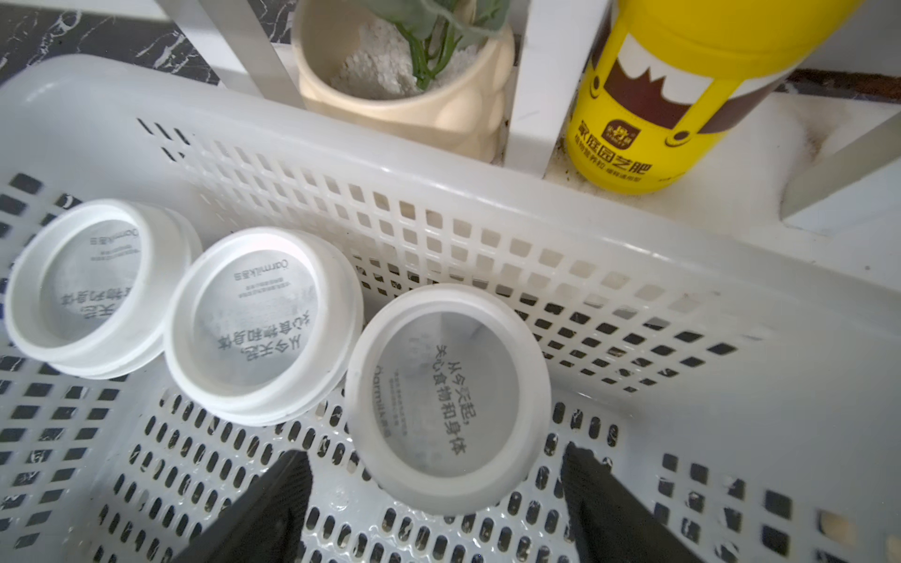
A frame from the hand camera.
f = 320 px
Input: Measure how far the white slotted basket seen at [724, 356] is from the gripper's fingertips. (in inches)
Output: 4.1 inches
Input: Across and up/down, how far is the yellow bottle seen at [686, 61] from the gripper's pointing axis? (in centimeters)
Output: 8.8 centimeters to the right and 10.4 centimeters up
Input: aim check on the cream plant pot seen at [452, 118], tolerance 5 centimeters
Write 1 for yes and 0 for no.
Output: 0
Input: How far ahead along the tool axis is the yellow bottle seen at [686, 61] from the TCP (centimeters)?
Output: 7.2 centimeters
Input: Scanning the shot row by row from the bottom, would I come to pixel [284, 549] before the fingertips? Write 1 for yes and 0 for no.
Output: 1
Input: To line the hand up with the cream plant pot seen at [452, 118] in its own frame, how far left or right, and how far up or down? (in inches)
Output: 0.2 inches to the right and 3.4 inches up
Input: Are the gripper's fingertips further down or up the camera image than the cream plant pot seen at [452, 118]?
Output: down
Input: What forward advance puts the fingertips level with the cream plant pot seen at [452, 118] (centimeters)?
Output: 7.9 centimeters
